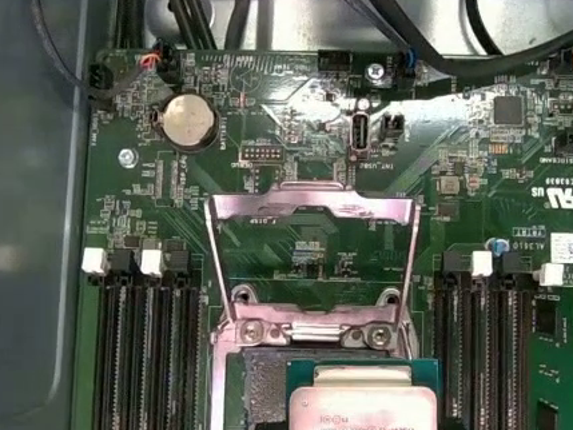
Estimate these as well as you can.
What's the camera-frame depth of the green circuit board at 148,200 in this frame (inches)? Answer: 8.2 in
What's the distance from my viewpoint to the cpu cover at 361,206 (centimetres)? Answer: 14.9 cm
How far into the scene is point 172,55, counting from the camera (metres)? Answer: 0.199 m
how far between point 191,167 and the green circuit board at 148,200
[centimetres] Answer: 2.1 cm
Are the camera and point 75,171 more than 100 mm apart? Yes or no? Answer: yes
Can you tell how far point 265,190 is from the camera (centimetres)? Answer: 20.4 cm
